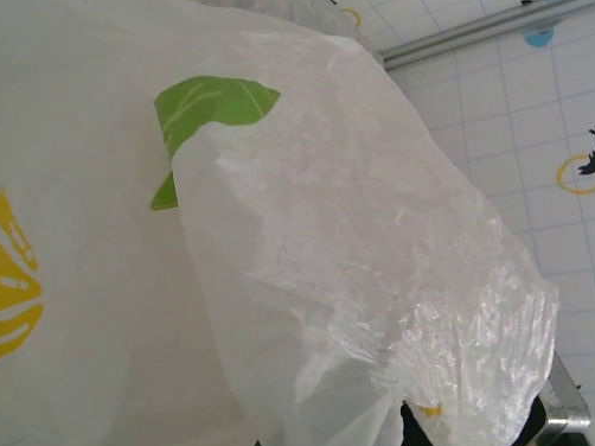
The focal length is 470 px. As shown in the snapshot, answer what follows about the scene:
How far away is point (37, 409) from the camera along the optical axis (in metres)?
0.206

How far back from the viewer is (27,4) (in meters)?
0.252

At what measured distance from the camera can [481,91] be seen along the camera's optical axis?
2.723 feet

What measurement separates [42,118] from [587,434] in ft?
0.969

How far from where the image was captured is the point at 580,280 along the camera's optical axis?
73.9 centimetres

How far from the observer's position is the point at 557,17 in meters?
0.758

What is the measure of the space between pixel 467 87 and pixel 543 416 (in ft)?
2.493

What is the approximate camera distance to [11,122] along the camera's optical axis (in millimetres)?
233

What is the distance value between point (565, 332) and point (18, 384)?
2.588 ft

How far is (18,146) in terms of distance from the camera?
9.10 inches

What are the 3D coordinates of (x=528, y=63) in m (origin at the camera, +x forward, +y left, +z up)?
(0.792, -0.405, 0.280)

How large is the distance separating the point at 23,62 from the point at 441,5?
699mm

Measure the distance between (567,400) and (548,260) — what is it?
0.640m

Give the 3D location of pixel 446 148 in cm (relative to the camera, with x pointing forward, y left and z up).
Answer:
(85.3, -27.7, 13.8)

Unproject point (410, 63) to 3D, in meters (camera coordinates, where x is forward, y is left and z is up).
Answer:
(0.887, -0.220, 0.309)

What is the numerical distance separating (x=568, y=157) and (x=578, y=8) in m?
0.245

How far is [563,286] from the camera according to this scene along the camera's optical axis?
0.749 m

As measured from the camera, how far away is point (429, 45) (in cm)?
85.6
